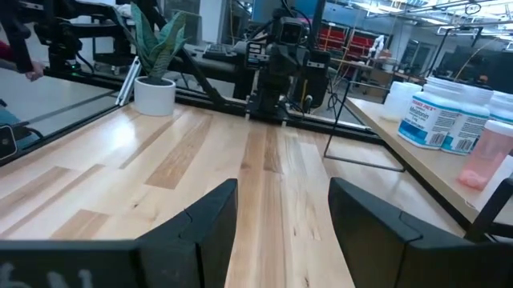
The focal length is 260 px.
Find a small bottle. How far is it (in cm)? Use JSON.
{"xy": [462, 138], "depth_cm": 33.3}
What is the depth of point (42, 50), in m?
0.78
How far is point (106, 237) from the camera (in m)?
0.28
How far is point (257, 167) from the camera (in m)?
0.49
